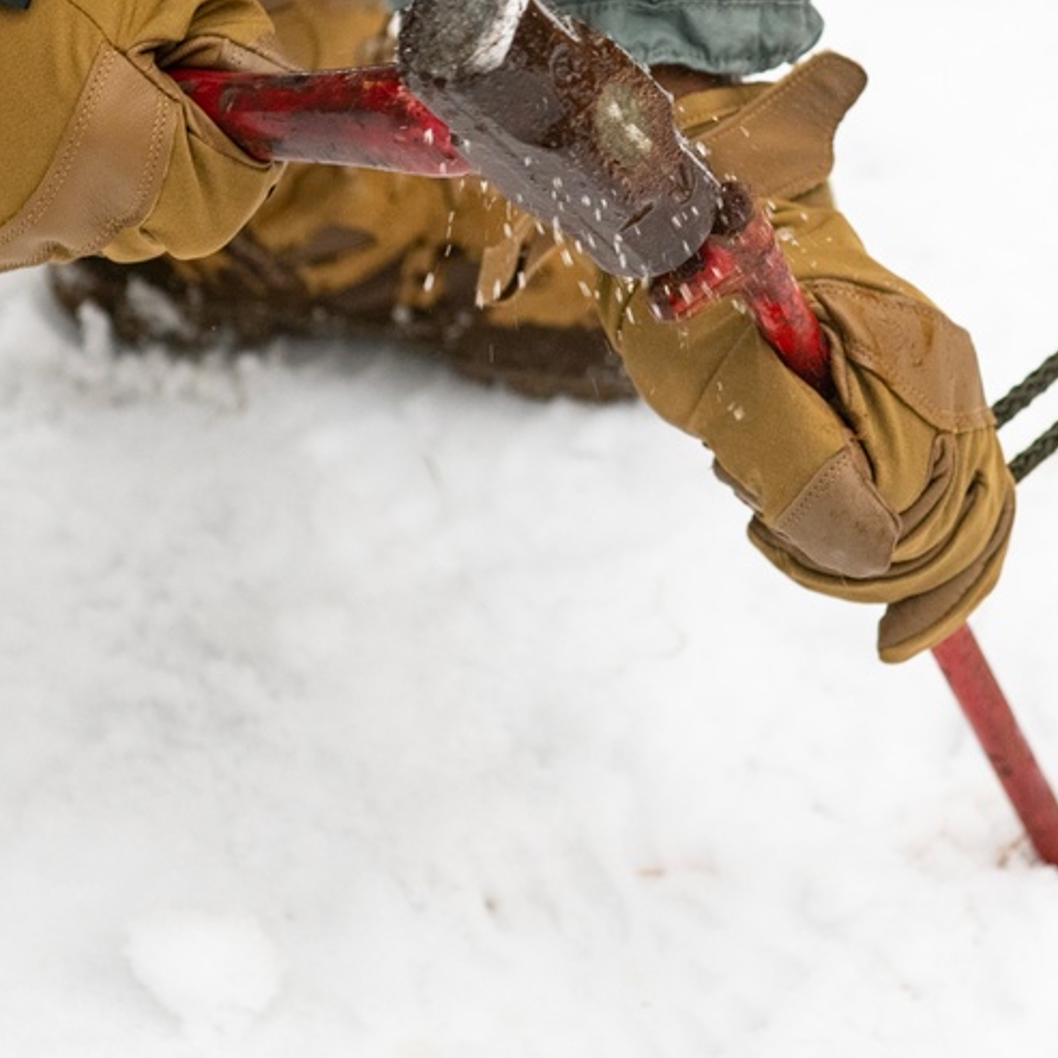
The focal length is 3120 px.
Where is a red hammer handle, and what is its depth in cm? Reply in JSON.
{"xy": [301, 119], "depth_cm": 106.5}
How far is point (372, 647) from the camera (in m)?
1.37
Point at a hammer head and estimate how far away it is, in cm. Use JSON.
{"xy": [559, 116], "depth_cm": 95.8}
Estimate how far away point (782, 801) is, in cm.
130.2
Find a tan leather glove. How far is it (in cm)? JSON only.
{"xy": [889, 372], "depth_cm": 107.5}
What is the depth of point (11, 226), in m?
1.09
